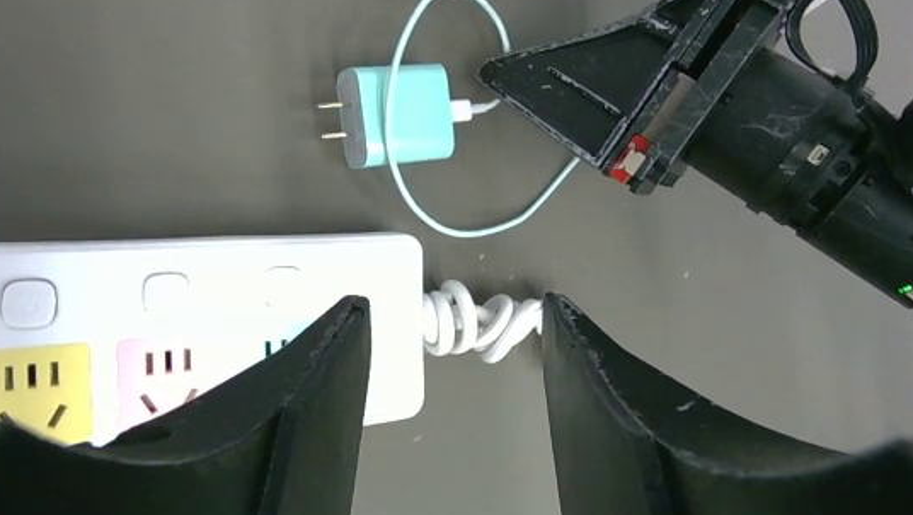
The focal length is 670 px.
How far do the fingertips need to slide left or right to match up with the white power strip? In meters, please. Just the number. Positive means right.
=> -0.128
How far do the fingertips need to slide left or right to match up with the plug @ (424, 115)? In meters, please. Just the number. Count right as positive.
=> -0.013
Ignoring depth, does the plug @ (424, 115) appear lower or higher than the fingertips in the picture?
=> Higher
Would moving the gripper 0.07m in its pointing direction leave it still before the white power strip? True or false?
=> False
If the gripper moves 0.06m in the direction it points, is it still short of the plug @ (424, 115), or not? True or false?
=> True
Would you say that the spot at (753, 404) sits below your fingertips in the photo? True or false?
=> True
